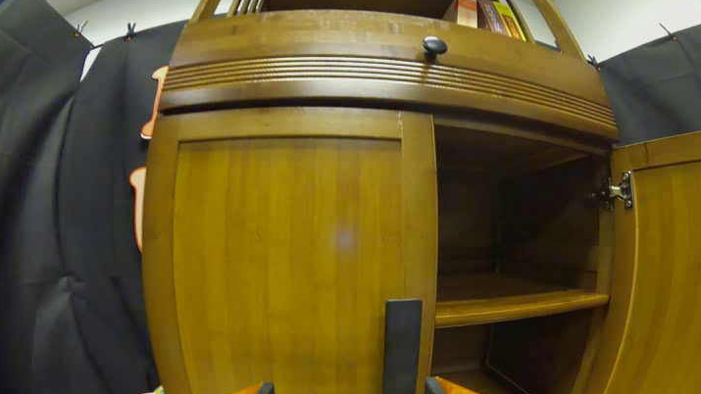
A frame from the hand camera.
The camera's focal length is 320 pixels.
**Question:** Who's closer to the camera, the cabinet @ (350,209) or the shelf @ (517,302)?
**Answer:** The cabinet.

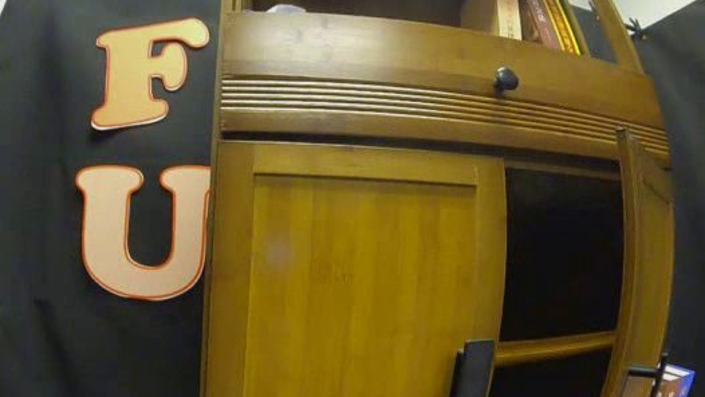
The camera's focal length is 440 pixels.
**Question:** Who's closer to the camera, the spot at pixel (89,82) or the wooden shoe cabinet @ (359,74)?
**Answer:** The wooden shoe cabinet @ (359,74).

